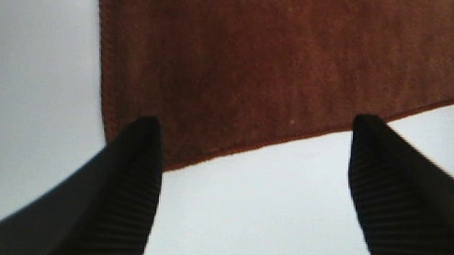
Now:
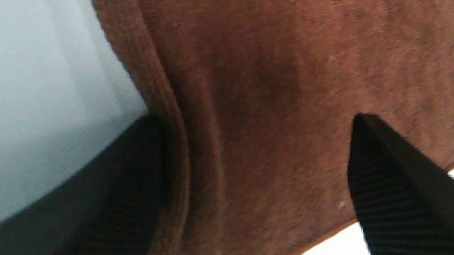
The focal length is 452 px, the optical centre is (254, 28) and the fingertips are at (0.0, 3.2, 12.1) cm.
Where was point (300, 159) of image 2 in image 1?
[262, 77]
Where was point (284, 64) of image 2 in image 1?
[255, 5]
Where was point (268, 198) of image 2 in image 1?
[238, 99]
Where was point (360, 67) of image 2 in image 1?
[311, 22]
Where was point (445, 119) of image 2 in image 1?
[377, 81]
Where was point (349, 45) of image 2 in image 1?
[304, 3]
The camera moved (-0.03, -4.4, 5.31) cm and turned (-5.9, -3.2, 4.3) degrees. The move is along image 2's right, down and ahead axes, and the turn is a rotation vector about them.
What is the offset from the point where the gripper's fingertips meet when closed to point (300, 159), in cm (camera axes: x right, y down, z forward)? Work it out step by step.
Same point in image 1: (262, 77)
Lens distortion: small
Without the rotation = (262, 77) rotated by (5.9, 3.2, -4.3) degrees = (289, 29)
Disparity in y = 29 - 159 = -130 px
Pixels from centre = 29 - 28 = 1 px
Depth = (focal length · move down - pixels from centre · move ahead) / disparity = (452 · (-4.4) - 1 · 5.31) / (-130) = (-1988.8 - 5.31) / (-130) = -1994.11 / (-130) = 15.3 cm
Right of the camera = (x - centre x) · depth / focal length = (300 - 254) · 15.3 / 452 = 1.6 cm
Down from the camera = (y - centre y) · depth / focal length = (159 - 28) · 15.3 / 452 = 4.4 cm
From the fingertips = (right, down, depth) - fingertips = (1.6, 4.4, 15.3) - (0.0, 3.2, 12.1) = (1.6, 1.2, 3.2) cm
Between the fingers? no
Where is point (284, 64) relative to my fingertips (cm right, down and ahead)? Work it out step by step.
Same point in image 1: (255, 5)
Lens distortion: small
Without the rotation = (255, 5) rotated by (5.9, 3.2, -4.3) degrees = (277, -43)
Disparity in y = -43 - 64 = -107 px
Pixels from centre = -43 - 28 = -71 px
Depth = (focal length · move down - pixels from centre · move ahead) / disparity = (452 · (-4.4) - (-71) · 5.31) / (-107) = (-1988.8 - (-377.01)) / (-107) = -1611.79 / (-107) = 15.1 cm
Right of the camera = (x - centre x) · depth / focal length = (284 - 254) · 15.1 / 452 = 1.0 cm
Down from the camera = (y - centre y) · depth / focal length = (64 - 28) · 15.1 / 452 = 1.2 cm
From the fingertips = (right, down, depth) - fingertips = (1.0, 1.2, 15.1) - (0.0, 3.2, 12.1) = (1.0, -2.0, 3.0) cm
Between the fingers? no
